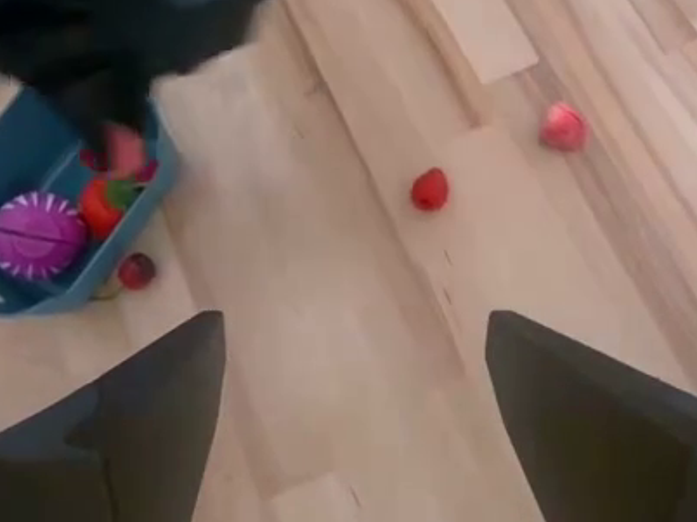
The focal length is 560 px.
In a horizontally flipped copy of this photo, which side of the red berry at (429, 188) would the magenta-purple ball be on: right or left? Right
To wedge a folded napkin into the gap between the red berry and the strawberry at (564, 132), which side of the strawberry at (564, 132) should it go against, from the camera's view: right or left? Left
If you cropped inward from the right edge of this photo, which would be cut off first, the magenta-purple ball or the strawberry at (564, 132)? The strawberry
